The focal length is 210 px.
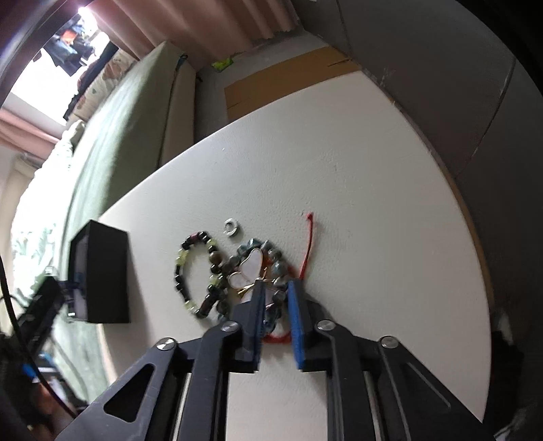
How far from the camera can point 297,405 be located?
0.340 feet

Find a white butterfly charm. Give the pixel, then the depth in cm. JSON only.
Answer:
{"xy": [249, 263], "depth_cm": 13.4}

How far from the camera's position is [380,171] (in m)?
0.121

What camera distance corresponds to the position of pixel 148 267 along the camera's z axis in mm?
186

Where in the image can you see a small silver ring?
(231, 226)

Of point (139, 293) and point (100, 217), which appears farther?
point (100, 217)

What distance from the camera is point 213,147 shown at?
0.623ft

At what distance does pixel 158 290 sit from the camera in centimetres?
17.3

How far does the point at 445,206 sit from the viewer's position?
0.320 feet

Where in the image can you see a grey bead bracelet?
(277, 263)

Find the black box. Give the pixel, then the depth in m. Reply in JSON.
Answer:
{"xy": [101, 275], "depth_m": 0.165}

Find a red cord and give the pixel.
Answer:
(310, 244)

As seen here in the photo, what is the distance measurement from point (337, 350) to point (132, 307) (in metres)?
0.222

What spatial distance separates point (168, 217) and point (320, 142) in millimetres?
158

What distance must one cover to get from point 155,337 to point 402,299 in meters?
0.209

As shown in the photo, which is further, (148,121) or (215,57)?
(215,57)

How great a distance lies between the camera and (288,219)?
0.460 feet

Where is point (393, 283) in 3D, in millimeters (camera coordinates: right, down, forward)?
(68, 29, 104)

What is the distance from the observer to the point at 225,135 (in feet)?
0.617

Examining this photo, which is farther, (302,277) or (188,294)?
(188,294)

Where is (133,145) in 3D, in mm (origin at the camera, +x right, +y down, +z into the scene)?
(-370, -231, 420)

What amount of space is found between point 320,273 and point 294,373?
0.068m

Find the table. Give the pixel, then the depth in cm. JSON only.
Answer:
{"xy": [373, 203], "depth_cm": 11.9}
